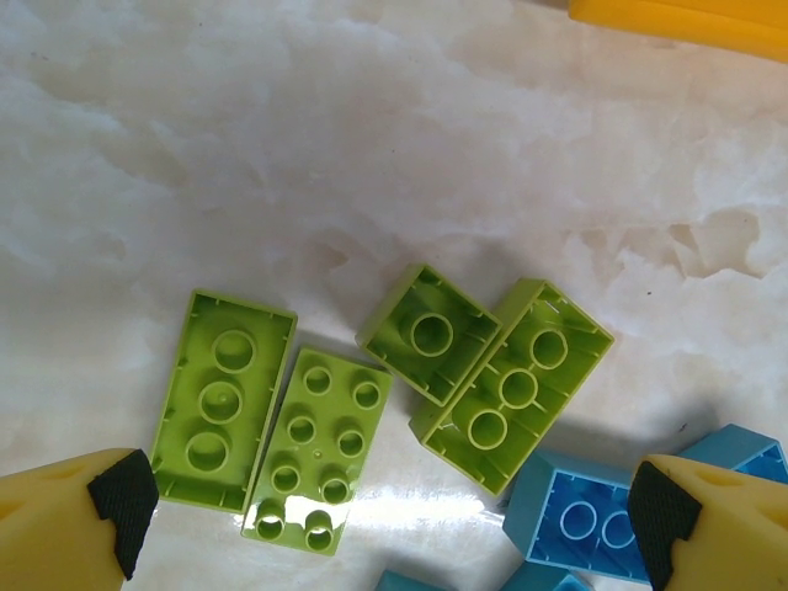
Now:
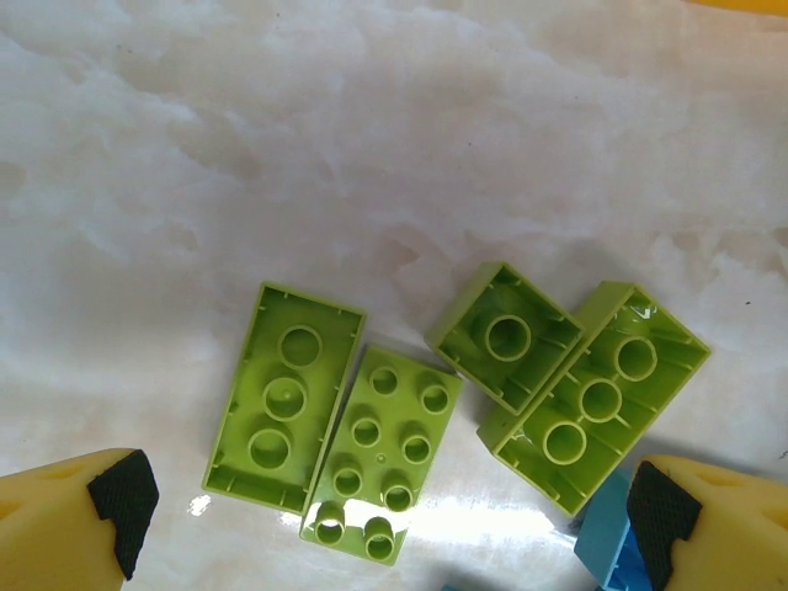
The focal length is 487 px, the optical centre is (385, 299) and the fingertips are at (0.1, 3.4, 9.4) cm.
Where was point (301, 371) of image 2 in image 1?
[235, 374]
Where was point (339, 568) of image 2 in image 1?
[281, 562]
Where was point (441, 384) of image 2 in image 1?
[372, 381]
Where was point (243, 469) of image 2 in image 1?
[181, 473]
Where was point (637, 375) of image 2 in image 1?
[551, 364]
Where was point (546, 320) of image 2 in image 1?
[466, 316]
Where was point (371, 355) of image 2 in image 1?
[304, 356]
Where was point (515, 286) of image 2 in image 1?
[437, 286]
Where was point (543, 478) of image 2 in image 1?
[470, 463]
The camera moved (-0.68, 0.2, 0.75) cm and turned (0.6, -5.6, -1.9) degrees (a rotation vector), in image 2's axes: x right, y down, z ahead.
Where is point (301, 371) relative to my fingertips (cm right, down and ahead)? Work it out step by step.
Same point in image 1: (235, 374)
Lens distortion: small
Without the rotation = (235, 374) rotated by (-0.6, 5.6, 1.9) degrees = (283, 373)
Disparity in x = 283 - 301 = -18 px
Pixels from centre = 283 - 385 = -102 px
Depth = (focal length × move right - pixels from centre × move ahead) / disparity = (487 × (-0.68) - (-102) × 0.75) / (-18) = (-331.16 - (-76.5)) / (-18) = -254.66 / (-18) = 14.1 cm
Right of the camera = (x - centre x) × depth / focal length = (301 - 385) × 14.1 / 487 = -2.4 cm
Down from the camera = (y - centre y) × depth / focal length = (371 - 299) × 14.1 / 487 = 2.1 cm
From the fingertips = (right, down, depth) - fingertips = (-2.4, 2.1, 14.1) - (0.1, 3.4, 9.4) = (-2.5, -1.3, 4.7) cm
If I closed now, would that point be between the fingertips? no
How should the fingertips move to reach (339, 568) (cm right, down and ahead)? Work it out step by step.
Same point in image 1: (281, 562)
Lens distortion: small
Without the rotation = (281, 562) rotated by (-0.6, 5.6, 1.9) degrees = (321, 561)
Disparity in x = 321 - 339 = -18 px
Pixels from centre = 321 - 385 = -64 px
Depth = (focal length × move right - pixels from centre × move ahead) / disparity = (487 × (-0.68) - (-64) × 0.75) / (-18) = (-331.16 - (-48)) / (-18) = -283.16 / (-18) = 15.7 cm
Right of the camera = (x - centre x) × depth / focal length = (339 - 385) × 15.7 / 487 = -1.5 cm
Down from the camera = (y - centre y) × depth / focal length = (568 - 299) × 15.7 / 487 = 8.7 cm
From the fingertips = (right, down, depth) - fingertips = (-1.5, 8.7, 15.7) - (0.1, 3.4, 9.4) = (-1.6, 5.3, 6.3) cm
If I closed now, would that point be between the fingertips? no
